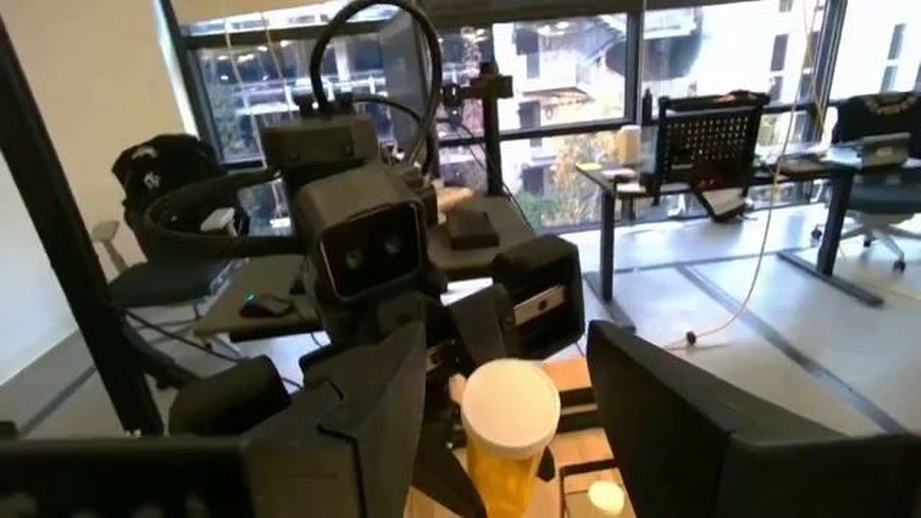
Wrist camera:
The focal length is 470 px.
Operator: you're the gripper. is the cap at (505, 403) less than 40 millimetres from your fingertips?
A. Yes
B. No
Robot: A
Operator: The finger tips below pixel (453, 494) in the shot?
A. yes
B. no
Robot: B
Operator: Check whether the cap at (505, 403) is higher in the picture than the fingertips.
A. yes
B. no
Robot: B
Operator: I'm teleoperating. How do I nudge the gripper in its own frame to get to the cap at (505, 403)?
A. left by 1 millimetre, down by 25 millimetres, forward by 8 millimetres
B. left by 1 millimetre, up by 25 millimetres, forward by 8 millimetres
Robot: A
